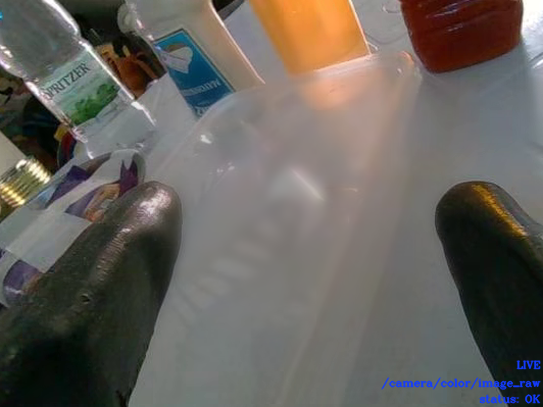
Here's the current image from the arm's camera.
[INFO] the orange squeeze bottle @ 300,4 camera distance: 222 millimetres
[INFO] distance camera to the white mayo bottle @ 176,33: 263 millimetres
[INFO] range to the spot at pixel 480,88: 188 millimetres
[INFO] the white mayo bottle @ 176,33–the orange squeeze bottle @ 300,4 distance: 86 millimetres
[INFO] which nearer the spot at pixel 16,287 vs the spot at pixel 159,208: the spot at pixel 159,208
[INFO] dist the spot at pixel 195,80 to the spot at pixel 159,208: 217 millimetres
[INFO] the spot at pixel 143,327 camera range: 78 millimetres
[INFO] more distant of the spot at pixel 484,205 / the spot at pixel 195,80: the spot at pixel 195,80
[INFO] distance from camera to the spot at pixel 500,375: 78 millimetres
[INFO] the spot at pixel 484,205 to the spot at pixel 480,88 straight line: 133 millimetres
